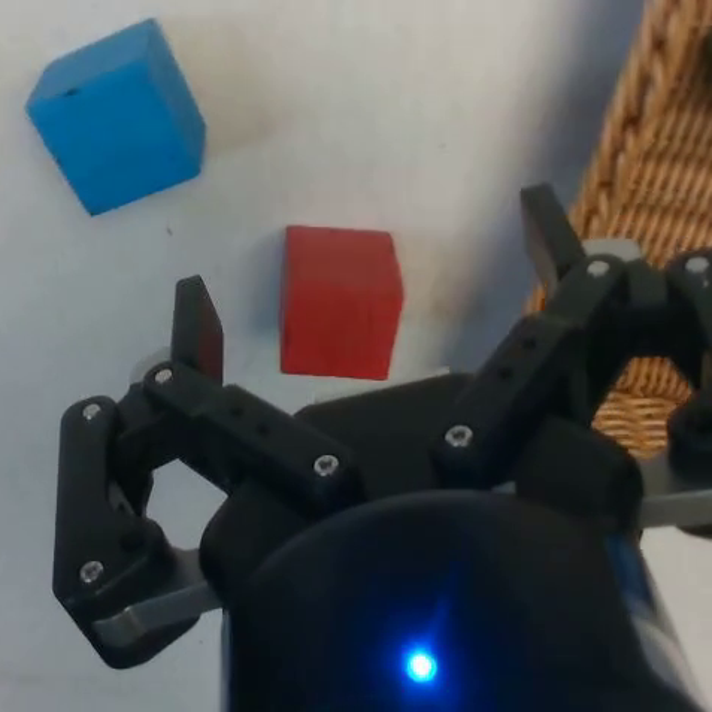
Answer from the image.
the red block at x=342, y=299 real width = 5.1 cm
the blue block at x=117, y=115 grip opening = 6.2 cm
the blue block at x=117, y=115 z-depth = 33.4 cm
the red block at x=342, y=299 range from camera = 38.0 cm
